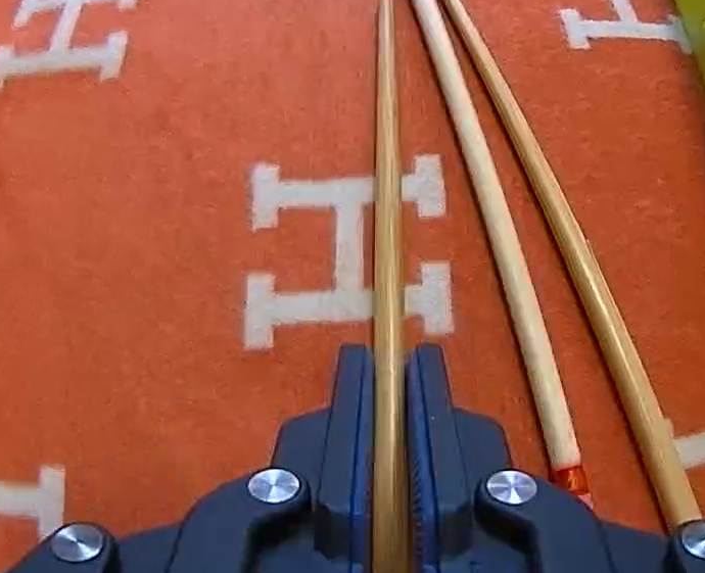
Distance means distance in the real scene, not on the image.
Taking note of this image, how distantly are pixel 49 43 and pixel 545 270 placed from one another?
156 mm

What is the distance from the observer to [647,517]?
12.0 centimetres

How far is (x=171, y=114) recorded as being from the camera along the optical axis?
0.511ft

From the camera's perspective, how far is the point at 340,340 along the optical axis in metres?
0.135

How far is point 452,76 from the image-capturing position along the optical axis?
15.4cm

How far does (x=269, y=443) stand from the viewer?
0.419ft

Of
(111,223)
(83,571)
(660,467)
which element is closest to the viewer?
(83,571)

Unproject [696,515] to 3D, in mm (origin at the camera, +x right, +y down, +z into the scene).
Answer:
(72, 51, 114)

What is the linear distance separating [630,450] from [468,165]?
3.02 inches

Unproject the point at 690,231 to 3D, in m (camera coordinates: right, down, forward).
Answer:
(0.086, -0.012, 0.143)

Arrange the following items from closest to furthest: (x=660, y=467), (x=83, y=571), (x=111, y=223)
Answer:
(x=83, y=571) < (x=660, y=467) < (x=111, y=223)

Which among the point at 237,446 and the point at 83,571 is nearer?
the point at 83,571

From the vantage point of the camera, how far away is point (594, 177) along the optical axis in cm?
14.9

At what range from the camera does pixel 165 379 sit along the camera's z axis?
0.133 meters

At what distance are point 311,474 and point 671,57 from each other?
0.517 ft

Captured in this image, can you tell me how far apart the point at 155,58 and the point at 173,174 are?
1.56 inches

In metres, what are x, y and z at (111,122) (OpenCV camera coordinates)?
(-0.065, -0.042, 0.155)

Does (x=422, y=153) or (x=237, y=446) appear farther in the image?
(x=422, y=153)

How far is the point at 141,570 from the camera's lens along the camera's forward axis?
73mm

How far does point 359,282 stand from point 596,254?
56 mm

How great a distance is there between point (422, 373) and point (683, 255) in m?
0.078

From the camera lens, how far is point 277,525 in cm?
8.0

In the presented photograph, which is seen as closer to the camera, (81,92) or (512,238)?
(512,238)
